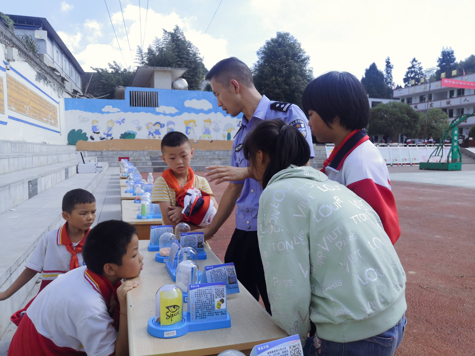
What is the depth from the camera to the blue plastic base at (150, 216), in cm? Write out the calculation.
Opposite edges: (136, 216), (161, 216)
True size across the view ≈ 26.5 cm
Apparent size = 161 − 136 = 25 px
Focal length ≈ 350 px
Depth = focal length × true size ÷ apparent size = 350 × 26.5 ÷ 25 = 371.0 cm
